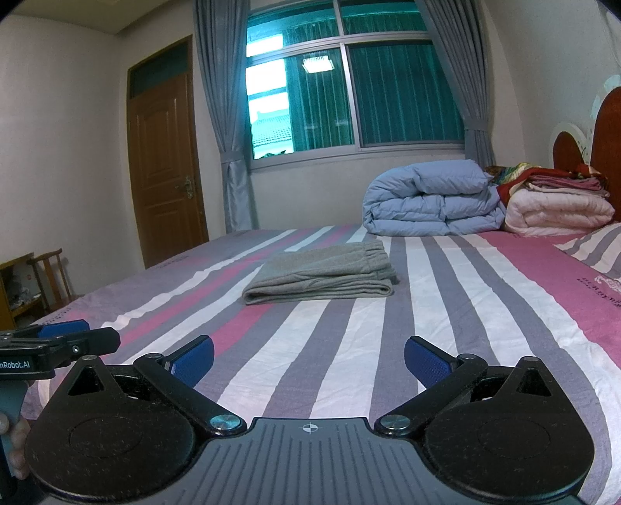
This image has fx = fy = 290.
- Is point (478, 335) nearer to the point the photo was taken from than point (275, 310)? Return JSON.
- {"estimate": true}
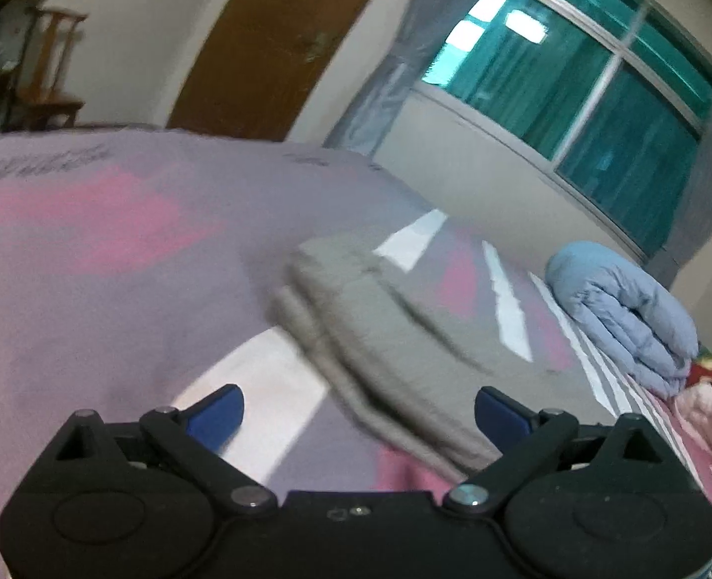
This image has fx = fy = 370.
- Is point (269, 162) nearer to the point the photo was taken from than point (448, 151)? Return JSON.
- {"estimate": true}
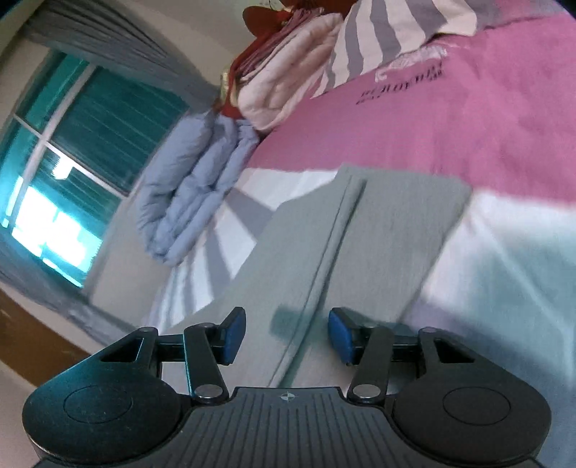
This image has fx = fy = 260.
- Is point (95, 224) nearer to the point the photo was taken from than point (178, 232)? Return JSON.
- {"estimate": false}
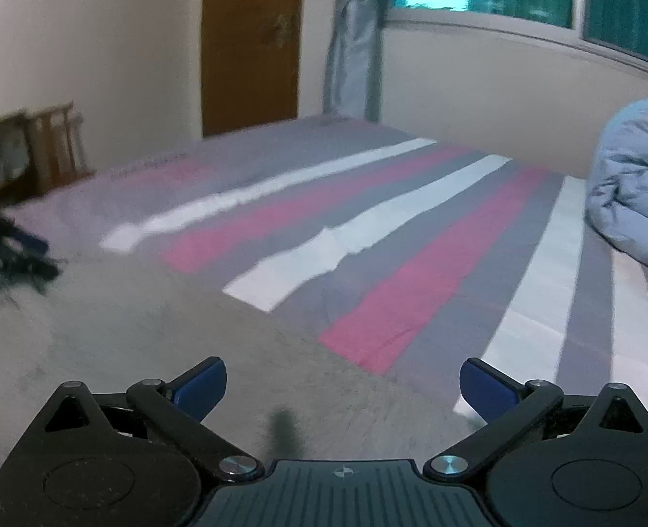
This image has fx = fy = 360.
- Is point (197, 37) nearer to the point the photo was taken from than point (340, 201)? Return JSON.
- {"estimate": false}
